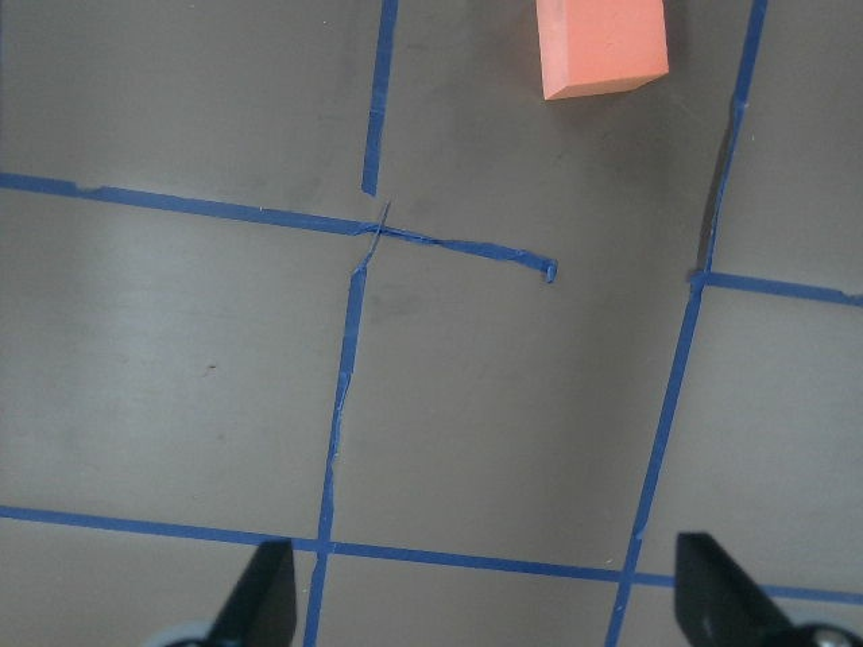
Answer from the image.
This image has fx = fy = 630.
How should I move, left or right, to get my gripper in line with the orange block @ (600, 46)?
Right, no doubt.

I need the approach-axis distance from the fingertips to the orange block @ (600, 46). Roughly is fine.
It's 0.21 meters.

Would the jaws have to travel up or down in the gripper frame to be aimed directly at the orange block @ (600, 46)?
It's up in the gripper's frame.

